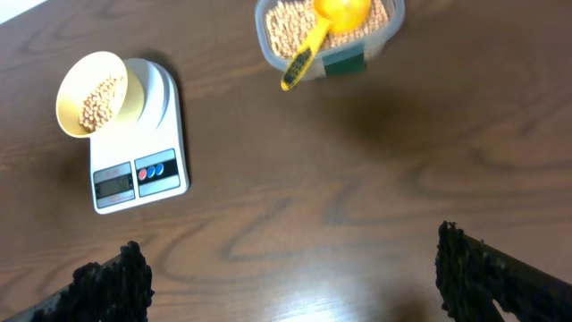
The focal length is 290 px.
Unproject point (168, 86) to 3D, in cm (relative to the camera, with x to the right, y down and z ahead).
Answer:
(-16.4, -10.4, 41.2)

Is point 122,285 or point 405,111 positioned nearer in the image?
point 122,285

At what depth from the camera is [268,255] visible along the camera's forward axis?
13.61 inches

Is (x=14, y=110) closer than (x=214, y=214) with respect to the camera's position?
No

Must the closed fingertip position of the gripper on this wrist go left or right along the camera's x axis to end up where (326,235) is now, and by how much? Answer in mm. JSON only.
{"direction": "right", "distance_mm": 50}

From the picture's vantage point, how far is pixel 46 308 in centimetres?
6.5

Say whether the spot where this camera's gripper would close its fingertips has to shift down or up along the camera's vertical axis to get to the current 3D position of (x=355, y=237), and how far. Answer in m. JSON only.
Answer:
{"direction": "down", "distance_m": 0.052}

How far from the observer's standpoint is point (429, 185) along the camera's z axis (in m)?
0.314

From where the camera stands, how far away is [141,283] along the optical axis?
0.306 ft

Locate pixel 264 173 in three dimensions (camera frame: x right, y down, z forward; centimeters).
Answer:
(-2.4, 1.8, 37.1)

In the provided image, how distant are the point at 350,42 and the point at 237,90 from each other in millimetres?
177

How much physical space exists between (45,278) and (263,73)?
444 millimetres

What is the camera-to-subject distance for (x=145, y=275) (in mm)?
96

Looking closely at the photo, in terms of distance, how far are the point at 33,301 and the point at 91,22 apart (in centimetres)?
47.9

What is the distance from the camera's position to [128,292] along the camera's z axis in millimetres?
86

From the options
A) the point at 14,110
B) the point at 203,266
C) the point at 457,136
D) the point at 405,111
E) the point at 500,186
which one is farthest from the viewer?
the point at 14,110

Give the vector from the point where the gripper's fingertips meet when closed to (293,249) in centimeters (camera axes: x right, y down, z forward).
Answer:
(1.2, 7.0, 24.4)

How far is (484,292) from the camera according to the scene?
0.226ft

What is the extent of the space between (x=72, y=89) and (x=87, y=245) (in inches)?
8.83

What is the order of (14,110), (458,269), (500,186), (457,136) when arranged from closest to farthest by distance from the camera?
(458,269) < (500,186) < (457,136) < (14,110)

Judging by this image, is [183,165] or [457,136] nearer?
[457,136]

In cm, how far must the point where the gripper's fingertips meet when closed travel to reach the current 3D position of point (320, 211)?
25.1

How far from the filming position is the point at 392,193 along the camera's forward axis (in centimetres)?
32.3

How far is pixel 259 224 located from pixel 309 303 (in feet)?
0.348

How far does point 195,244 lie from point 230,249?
5.0cm

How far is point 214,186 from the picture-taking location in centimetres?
38.7

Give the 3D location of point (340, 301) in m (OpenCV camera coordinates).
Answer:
(0.062, 0.154, 0.313)
